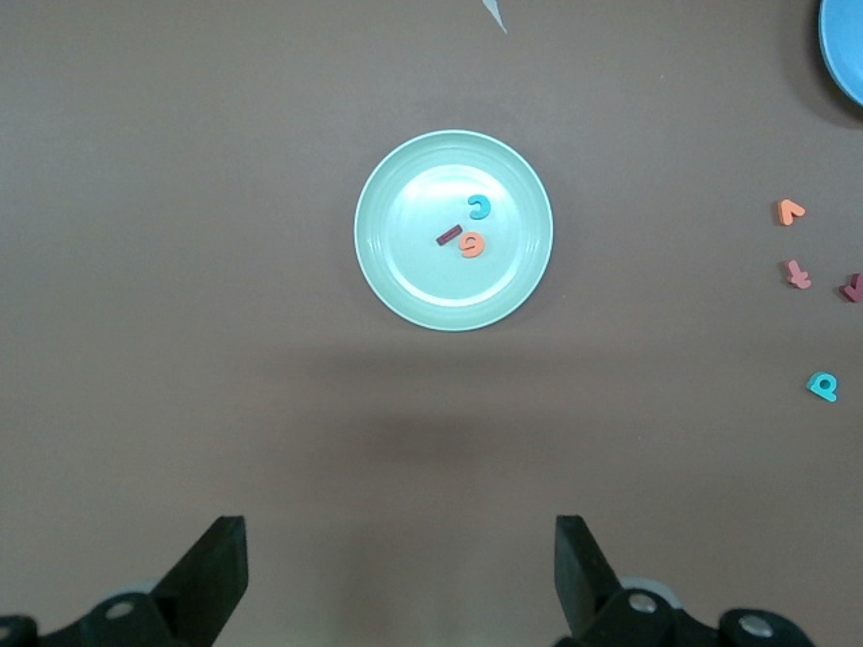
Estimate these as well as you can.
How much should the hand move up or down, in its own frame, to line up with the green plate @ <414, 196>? up 16.5 cm
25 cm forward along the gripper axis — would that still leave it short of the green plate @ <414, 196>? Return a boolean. true
